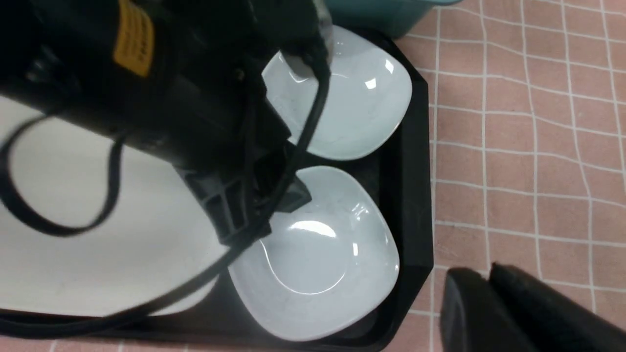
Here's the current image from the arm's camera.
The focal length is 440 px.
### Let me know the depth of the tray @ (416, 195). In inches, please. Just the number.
14.6

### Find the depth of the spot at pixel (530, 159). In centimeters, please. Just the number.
43.9

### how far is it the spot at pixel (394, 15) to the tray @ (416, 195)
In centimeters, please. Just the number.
17.5

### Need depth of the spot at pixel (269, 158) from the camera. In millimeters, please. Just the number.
264

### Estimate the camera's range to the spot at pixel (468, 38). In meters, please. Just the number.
0.485

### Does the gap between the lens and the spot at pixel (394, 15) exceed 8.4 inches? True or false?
True

